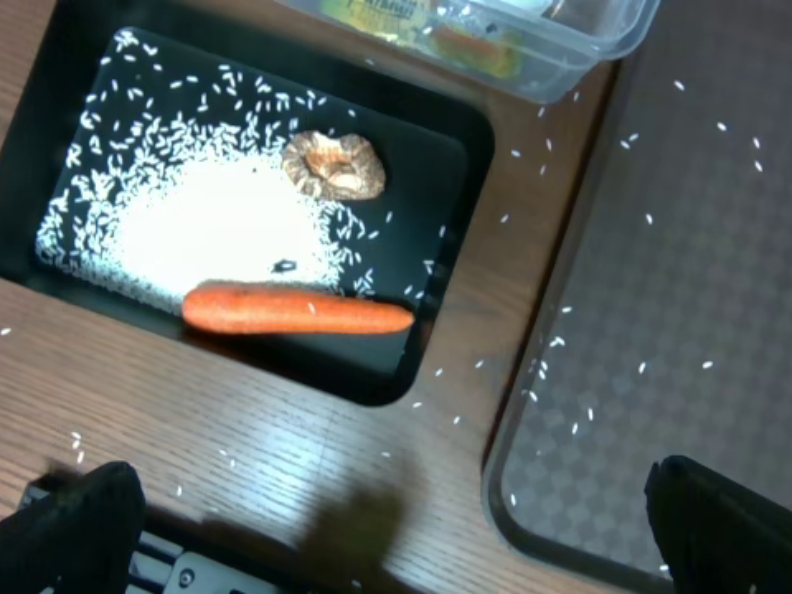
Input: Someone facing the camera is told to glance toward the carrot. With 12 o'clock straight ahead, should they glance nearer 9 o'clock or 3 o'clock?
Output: 3 o'clock
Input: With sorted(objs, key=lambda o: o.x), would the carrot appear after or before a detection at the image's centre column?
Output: before
